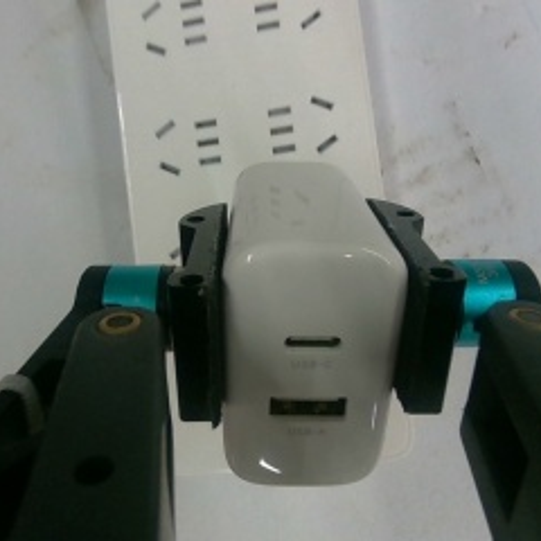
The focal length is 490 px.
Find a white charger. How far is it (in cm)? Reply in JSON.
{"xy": [314, 267], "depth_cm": 8.2}
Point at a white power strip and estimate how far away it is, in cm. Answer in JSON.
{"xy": [242, 84], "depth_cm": 16.5}
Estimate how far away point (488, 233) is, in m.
0.18
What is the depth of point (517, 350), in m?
0.07
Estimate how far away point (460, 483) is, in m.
0.18
